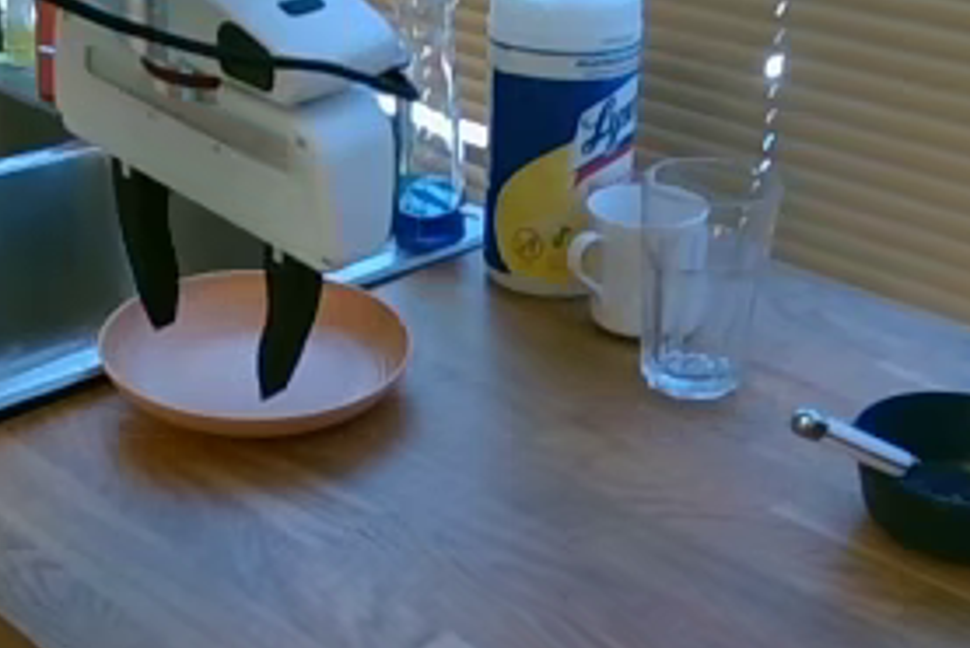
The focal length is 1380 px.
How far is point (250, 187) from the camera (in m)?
0.620
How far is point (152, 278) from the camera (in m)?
0.716
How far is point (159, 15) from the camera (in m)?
0.572
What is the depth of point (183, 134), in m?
0.635
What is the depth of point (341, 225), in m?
0.590
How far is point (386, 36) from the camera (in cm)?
57.8
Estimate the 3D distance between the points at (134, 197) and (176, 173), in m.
0.053
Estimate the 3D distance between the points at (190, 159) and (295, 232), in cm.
7.0
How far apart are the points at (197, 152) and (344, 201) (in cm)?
9.3
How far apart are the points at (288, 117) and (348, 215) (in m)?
0.047
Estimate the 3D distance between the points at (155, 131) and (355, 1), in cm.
12.2
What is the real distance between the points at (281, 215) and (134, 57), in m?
0.108
